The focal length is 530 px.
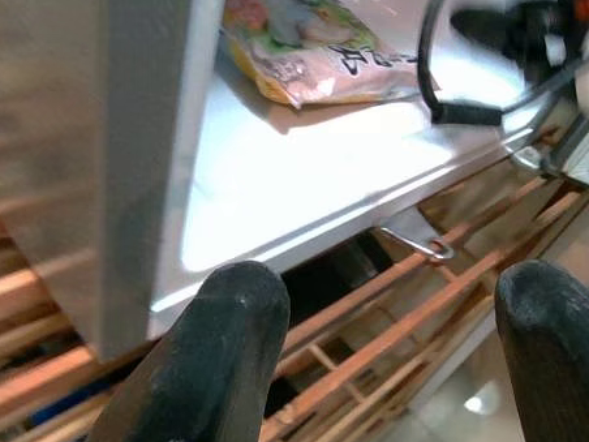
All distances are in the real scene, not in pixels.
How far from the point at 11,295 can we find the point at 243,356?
0.188 meters

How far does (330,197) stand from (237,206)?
54 mm

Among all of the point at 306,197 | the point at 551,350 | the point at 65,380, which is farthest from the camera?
the point at 306,197

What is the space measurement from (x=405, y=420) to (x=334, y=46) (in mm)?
788

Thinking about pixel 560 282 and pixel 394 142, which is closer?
pixel 560 282

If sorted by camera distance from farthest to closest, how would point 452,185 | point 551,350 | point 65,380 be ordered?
point 452,185 → point 65,380 → point 551,350

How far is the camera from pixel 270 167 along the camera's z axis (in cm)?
28.3

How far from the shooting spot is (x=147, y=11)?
0.132m

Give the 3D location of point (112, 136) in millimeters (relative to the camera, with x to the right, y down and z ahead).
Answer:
(-51, -24, 156)

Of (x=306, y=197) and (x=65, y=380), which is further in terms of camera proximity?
(x=306, y=197)

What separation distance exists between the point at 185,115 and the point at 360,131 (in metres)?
0.193

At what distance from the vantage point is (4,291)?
22.2 centimetres

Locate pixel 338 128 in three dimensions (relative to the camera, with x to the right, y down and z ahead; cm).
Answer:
(2.8, -5.7, 32.8)

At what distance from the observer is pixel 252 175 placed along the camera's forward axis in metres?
0.274

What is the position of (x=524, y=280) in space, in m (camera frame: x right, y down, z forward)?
(0.040, 0.010, 0.087)

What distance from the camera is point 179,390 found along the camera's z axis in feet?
0.207

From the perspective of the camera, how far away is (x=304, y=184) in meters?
0.283

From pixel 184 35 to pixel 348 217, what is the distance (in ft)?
0.540

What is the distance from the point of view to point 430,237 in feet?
1.152

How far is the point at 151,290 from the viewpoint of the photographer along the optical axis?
0.210m

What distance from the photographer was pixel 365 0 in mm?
458

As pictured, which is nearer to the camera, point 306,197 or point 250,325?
point 250,325

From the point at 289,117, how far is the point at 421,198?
0.330 ft
